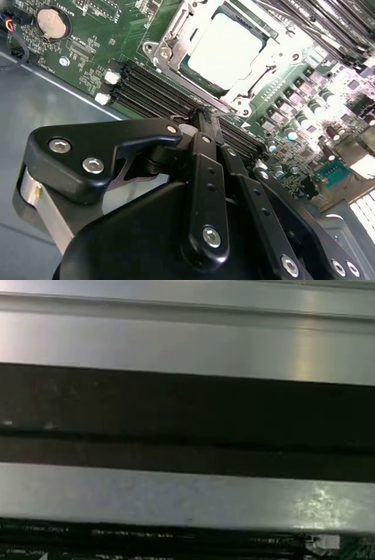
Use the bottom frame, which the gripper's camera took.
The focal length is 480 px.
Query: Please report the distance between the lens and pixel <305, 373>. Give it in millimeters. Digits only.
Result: 243
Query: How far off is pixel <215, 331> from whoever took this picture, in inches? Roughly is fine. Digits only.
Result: 9
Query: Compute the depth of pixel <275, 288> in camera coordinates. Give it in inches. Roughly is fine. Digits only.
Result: 10
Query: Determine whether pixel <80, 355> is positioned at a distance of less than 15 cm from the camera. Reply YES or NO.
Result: NO
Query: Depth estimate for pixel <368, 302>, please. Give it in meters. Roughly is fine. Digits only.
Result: 0.25
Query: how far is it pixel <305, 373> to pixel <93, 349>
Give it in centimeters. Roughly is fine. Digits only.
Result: 10
